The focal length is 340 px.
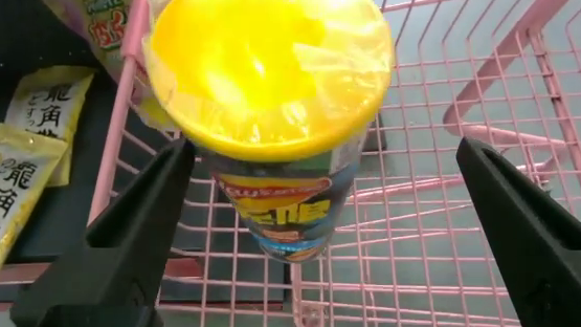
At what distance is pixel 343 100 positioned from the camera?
88 millimetres

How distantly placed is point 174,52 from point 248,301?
71.6cm

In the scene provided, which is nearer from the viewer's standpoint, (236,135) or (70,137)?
(236,135)

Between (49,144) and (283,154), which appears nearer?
(283,154)

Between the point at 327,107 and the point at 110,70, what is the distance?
39.9 cm

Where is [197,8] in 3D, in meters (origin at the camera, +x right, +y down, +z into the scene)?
(-0.027, -0.044, 0.099)

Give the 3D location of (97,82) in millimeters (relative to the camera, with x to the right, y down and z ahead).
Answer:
(-288, -121, 519)

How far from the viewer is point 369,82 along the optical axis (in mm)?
90

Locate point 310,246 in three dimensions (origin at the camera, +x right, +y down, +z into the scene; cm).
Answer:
(1.2, 5.1, 21.1)

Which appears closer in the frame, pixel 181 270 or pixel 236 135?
pixel 236 135

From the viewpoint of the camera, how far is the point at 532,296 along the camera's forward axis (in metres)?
0.082

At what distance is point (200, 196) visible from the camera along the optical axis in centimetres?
45.3

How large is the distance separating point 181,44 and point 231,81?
0.020 m

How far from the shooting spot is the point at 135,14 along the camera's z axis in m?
0.240

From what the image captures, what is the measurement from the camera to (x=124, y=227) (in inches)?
3.35

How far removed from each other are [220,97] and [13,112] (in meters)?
0.579

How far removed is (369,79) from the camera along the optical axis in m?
0.091

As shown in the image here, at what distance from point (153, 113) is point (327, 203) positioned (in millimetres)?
350

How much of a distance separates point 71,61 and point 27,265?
0.968 feet

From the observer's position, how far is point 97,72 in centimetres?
52.5

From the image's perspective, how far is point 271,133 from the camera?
87 mm
